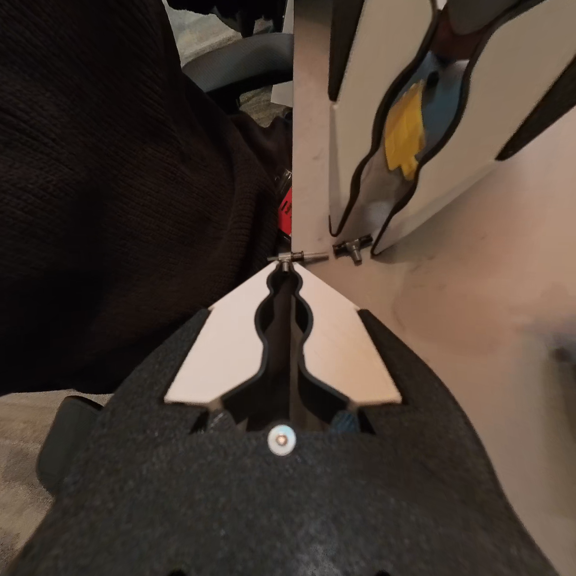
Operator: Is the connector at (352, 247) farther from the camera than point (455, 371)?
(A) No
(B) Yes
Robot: (B) Yes
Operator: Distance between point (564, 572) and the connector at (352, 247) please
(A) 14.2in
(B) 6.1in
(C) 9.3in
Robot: (B) 6.1in
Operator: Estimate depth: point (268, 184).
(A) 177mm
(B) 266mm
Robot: (B) 266mm
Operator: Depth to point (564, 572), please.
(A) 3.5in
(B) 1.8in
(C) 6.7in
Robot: (A) 3.5in
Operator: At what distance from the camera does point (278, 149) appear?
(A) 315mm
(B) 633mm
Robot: (A) 315mm
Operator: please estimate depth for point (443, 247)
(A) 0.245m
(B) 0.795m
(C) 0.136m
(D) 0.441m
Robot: (C) 0.136m
